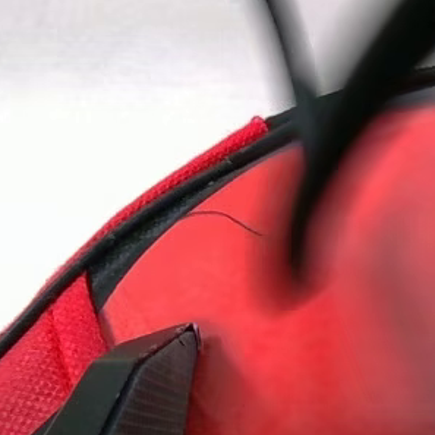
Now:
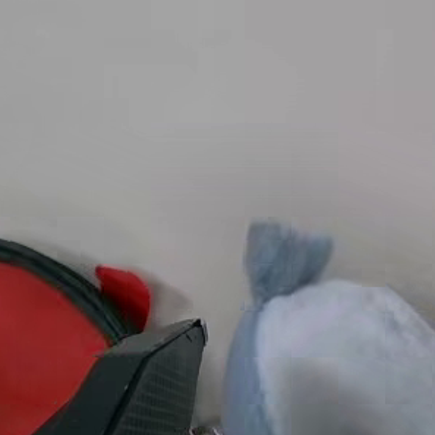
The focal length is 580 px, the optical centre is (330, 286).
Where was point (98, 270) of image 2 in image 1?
out of view
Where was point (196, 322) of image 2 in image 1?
on the gripper
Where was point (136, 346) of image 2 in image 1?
on the gripper
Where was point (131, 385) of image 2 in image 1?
on the gripper
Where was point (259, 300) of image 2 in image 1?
out of view
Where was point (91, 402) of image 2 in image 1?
on the gripper
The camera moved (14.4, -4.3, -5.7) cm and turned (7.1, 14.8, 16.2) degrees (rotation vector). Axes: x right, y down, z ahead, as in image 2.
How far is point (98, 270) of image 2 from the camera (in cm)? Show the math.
Match in image 1: out of view, so can't triangulate
Depth by eye ≈ 20.4 cm
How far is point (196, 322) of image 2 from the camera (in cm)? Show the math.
Match in image 1: it moves with the camera, so can't triangulate
Depth by eye ≈ 10.7 cm
